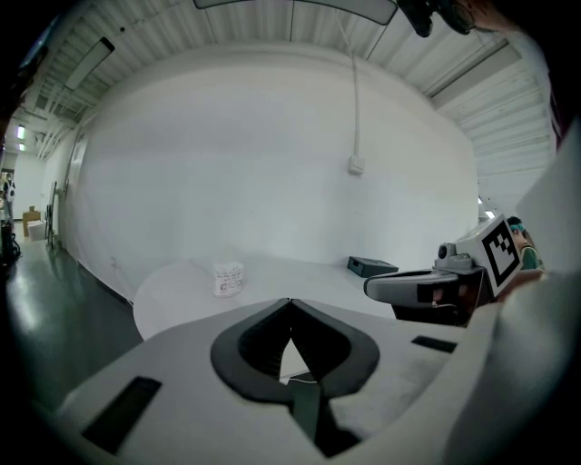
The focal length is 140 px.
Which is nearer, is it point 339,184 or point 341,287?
point 341,287

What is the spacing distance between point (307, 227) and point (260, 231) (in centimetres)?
24.7

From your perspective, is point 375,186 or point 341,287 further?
point 375,186

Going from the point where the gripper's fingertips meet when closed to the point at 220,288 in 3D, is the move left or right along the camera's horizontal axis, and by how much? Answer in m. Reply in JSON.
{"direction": "left", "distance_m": 0.168}

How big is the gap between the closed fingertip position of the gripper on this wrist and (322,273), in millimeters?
517

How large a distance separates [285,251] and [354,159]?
0.640 metres

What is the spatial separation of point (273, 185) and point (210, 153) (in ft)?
1.410

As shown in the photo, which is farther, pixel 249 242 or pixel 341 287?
pixel 249 242

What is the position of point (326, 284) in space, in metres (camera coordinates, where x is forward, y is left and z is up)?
(0.478, -0.132, -0.197)

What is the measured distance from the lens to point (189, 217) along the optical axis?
0.682 metres

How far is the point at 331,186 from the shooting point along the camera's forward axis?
72.1cm

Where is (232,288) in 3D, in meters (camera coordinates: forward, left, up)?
(0.302, 0.139, -0.138)

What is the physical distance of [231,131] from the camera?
657mm

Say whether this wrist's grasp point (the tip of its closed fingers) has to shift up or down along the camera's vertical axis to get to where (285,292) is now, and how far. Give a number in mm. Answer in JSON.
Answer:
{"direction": "down", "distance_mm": 126}

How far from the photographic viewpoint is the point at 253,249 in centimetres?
71.7

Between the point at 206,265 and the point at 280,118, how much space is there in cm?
85.3

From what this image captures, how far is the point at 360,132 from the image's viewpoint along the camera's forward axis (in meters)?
0.705

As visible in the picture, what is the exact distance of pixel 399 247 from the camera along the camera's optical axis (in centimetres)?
78.5

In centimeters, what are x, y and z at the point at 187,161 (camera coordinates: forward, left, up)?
(65.2, 61.5, 41.9)

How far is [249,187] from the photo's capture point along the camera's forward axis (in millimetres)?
692

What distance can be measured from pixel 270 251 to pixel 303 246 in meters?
0.178

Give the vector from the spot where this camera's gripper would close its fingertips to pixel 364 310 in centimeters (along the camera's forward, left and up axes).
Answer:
(22.4, -20.4, -17.3)

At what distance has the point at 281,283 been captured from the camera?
43.3 cm

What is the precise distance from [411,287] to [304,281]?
403 millimetres

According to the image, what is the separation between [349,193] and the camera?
28.75 inches
